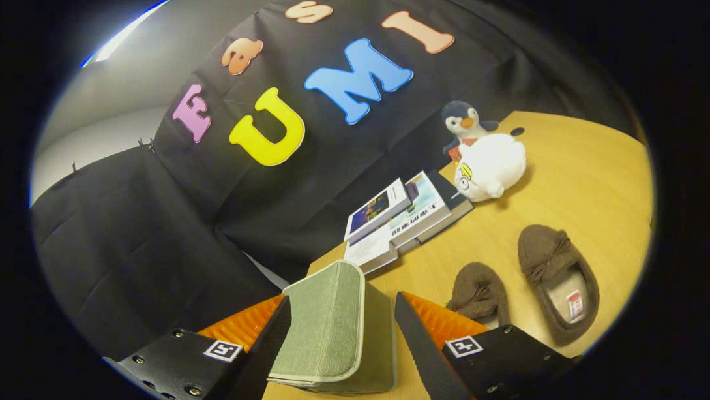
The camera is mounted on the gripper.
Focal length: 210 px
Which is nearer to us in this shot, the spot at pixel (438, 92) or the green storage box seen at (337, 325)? The green storage box seen at (337, 325) is nearer the lens.
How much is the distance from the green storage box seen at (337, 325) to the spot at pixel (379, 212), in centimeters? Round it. ~41 cm
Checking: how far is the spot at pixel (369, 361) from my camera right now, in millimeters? Depth: 224 mm.
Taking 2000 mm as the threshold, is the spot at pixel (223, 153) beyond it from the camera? no
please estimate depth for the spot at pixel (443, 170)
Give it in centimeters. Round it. It's 75 cm away.
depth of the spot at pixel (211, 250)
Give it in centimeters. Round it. I'd estimate 88 cm.
